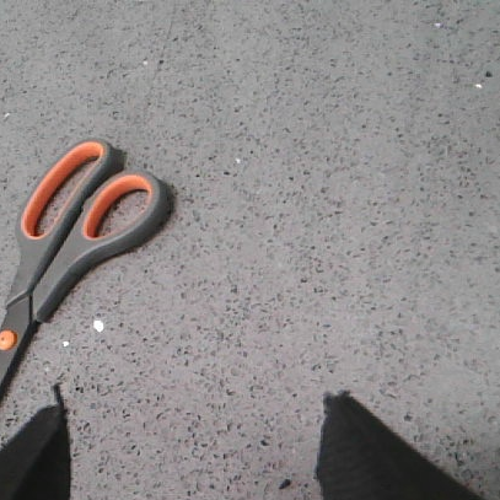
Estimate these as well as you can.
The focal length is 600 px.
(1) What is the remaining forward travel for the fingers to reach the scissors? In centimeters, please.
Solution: The approach depth from the fingertips to the scissors is about 19.0 cm.
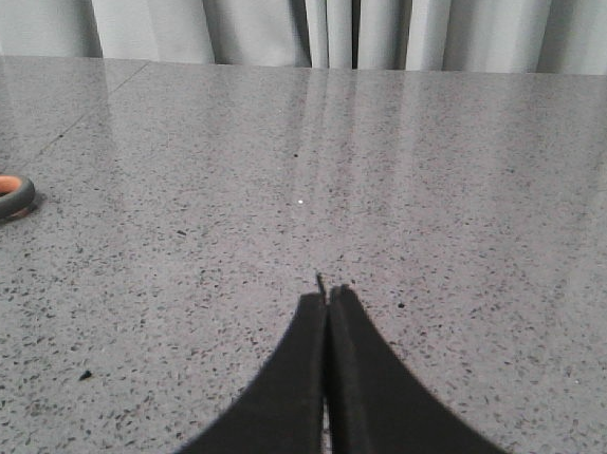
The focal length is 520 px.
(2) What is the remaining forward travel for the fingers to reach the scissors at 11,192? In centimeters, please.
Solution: The approach depth from the fingertips to the scissors at 11,192 is about 17.7 cm.
